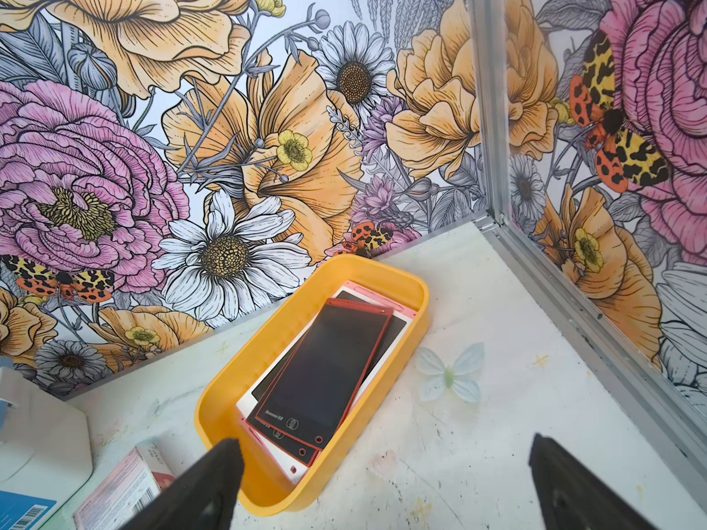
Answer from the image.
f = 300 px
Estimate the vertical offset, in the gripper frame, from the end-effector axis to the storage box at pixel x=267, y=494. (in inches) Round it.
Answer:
11 in down
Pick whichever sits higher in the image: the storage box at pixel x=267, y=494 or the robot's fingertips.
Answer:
the robot's fingertips
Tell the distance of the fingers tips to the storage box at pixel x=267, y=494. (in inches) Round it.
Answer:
14 in
